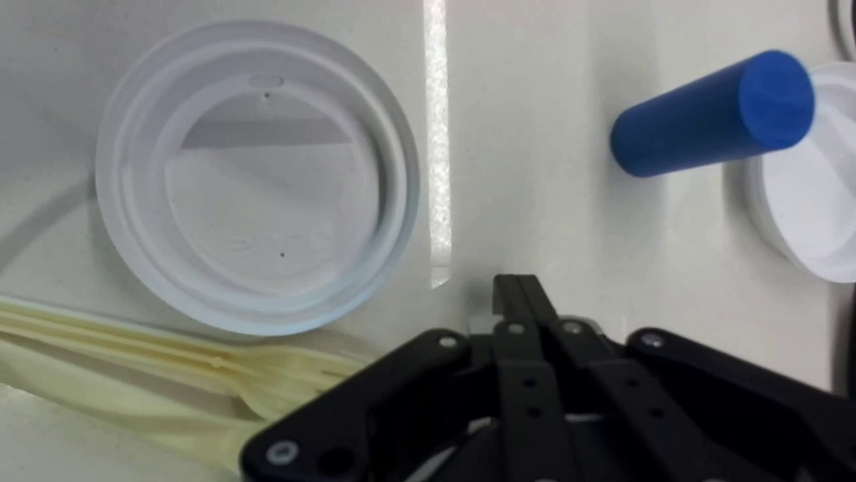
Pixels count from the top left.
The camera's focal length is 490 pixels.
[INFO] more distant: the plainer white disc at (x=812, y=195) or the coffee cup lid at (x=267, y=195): plainer white disc
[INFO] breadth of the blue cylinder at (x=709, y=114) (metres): 0.028
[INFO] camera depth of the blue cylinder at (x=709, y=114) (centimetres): 15.1
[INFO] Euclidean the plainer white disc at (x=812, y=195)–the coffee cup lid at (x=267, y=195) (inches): 9.2
